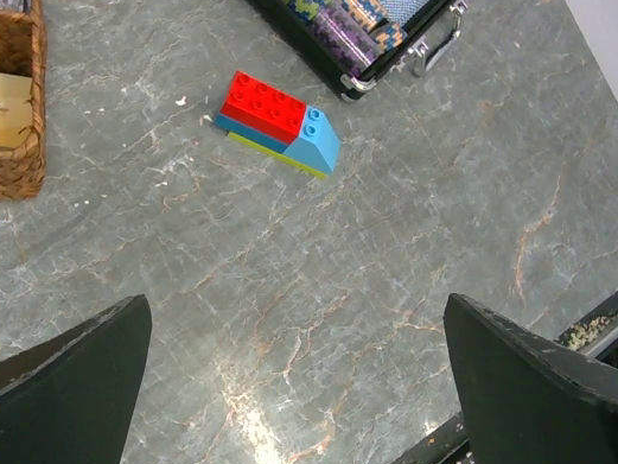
From the lens, point [380, 392] is about 439 millimetres away.
From the lens, point [352, 39] is about 475 millimetres away.
From the lens, point [155, 300] is about 380 millimetres away.
From the lens, point [110, 10] is about 429 millimetres away.
